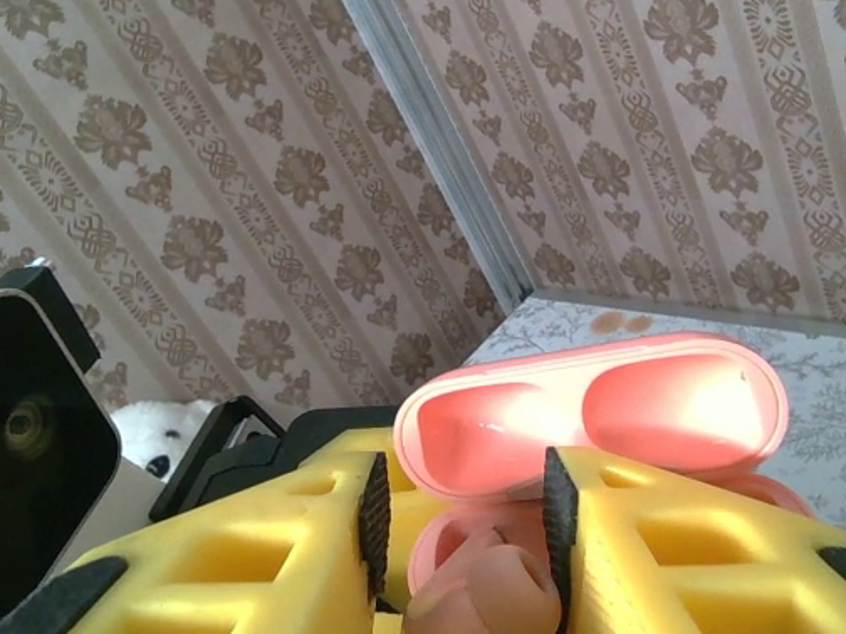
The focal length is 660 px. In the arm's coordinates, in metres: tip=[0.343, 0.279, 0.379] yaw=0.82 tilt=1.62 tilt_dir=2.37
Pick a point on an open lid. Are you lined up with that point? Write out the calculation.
Open lid: at (591, 408)
Going straight down, the gripper lands at: (507, 541)
Offset right in the image: about 0.019 m
Offset up in the image: about 0.010 m
Image right, in the arm's axes = (cos(yaw), sin(yaw)) = (cos(0.82), sin(0.82)) = (0.682, 0.731)
Image up, in the arm's axes = (-sin(yaw), cos(yaw)) = (-0.731, 0.682)
Move = offset right * image right + offset up * image up = 0.019 * (0.682, 0.731) + 0.010 * (-0.731, 0.682) = (0.006, 0.021) m
Target = tip + move = (0.343, 0.279) + (0.006, 0.021) = (0.349, 0.300) m
Distance to move = sqrt(0.006^2 + 0.021^2) = 0.022 m
Lined up (within 0.02 m)? 0.022 >= 0.02, so no
